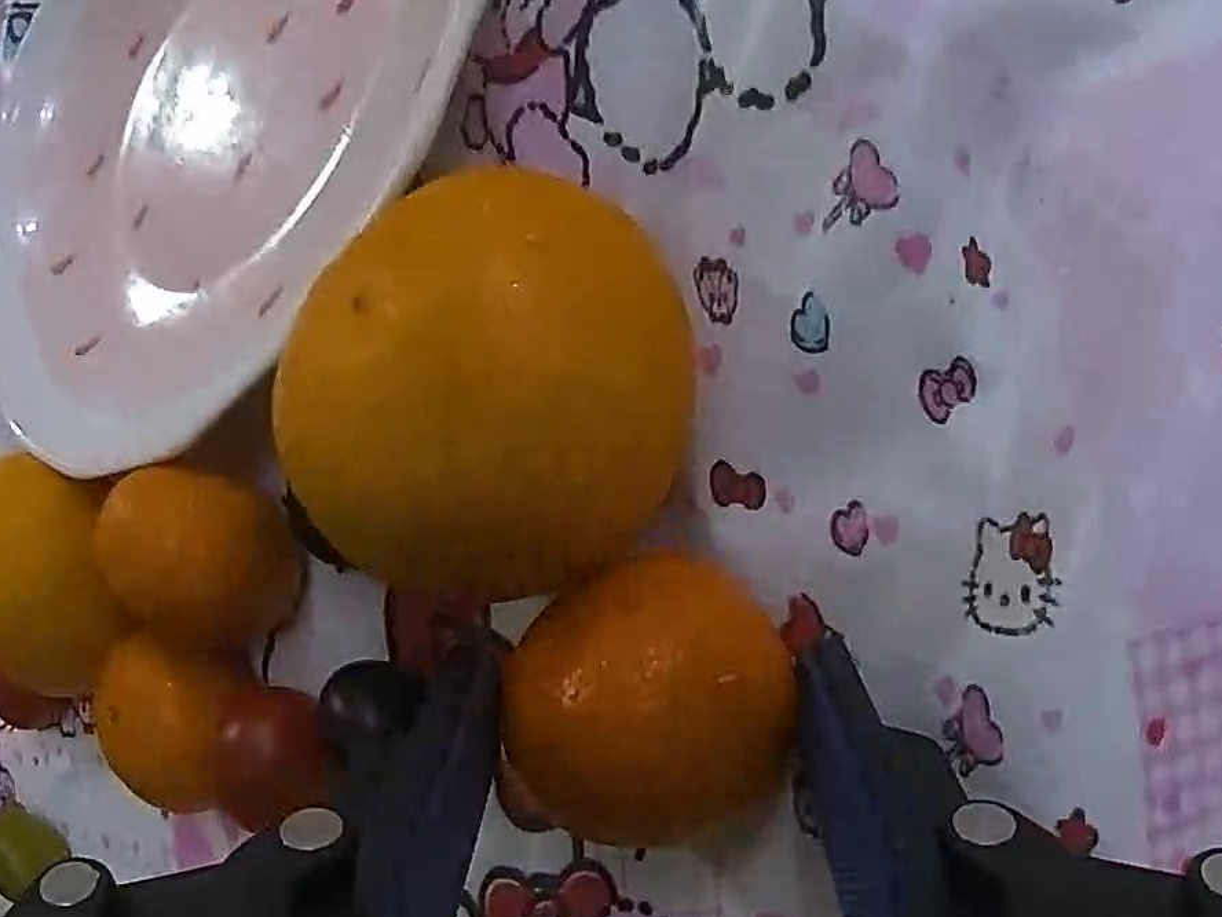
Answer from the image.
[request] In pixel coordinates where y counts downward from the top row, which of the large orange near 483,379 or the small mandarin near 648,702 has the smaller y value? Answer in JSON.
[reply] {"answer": "the large orange"}
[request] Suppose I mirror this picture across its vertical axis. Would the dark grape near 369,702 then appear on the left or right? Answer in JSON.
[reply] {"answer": "right"}
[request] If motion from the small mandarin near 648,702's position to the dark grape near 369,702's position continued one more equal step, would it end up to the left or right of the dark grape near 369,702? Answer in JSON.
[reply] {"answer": "left"}
